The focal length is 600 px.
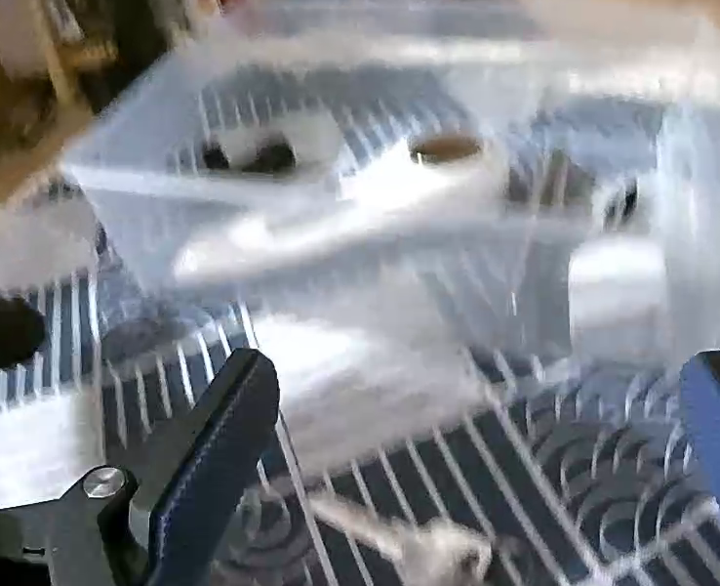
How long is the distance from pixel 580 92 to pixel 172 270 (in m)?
0.240

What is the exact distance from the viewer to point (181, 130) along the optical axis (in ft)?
0.933

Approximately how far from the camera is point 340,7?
292mm

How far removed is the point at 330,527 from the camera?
187mm

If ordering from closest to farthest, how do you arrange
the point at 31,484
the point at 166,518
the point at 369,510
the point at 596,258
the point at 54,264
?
1. the point at 166,518
2. the point at 596,258
3. the point at 369,510
4. the point at 31,484
5. the point at 54,264

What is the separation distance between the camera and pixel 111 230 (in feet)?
0.800

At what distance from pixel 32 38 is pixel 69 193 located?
200 millimetres

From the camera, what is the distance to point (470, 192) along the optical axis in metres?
0.235

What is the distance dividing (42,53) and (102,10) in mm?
145

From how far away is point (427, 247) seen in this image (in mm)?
182

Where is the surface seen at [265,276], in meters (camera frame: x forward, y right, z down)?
(0.226, -0.036, -0.005)

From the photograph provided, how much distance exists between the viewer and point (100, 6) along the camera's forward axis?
33.7cm

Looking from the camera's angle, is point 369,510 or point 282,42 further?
point 282,42

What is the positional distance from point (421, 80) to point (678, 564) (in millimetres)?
289

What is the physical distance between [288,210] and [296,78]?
0.199m

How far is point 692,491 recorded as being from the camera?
16.7cm

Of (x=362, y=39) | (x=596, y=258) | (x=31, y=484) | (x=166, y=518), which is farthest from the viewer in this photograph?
(x=362, y=39)

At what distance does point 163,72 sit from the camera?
26.2 cm

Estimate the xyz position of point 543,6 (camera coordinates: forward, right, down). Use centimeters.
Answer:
(25.4, 8.5, -13.6)

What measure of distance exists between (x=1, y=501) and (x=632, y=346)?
252 millimetres

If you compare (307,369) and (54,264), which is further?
(54,264)

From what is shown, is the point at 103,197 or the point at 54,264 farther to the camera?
the point at 54,264

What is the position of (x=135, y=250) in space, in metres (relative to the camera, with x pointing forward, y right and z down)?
(0.249, -0.098, -0.016)
